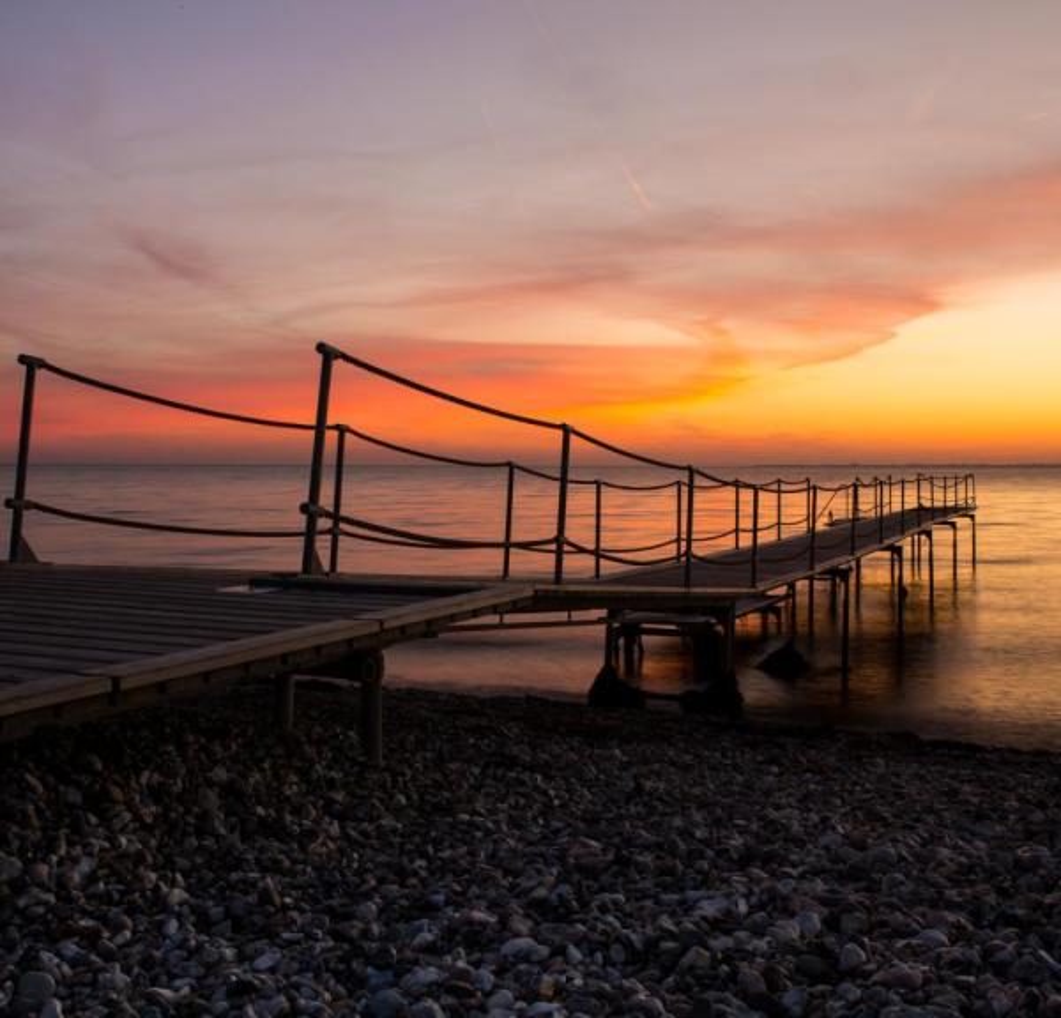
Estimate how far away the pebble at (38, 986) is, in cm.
374.2
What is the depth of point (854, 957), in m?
4.20
